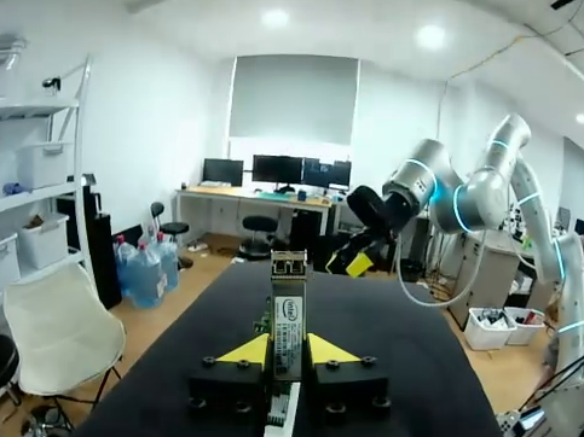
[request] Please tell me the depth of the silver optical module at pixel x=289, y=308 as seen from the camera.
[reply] ~10.5 centimetres
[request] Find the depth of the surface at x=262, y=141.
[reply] ~328.5 centimetres
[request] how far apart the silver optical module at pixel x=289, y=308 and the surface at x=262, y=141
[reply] ~337.6 centimetres
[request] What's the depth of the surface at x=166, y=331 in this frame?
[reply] ~46.4 centimetres
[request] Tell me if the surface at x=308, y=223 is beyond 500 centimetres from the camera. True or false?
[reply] false
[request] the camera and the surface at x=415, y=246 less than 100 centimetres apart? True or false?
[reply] false
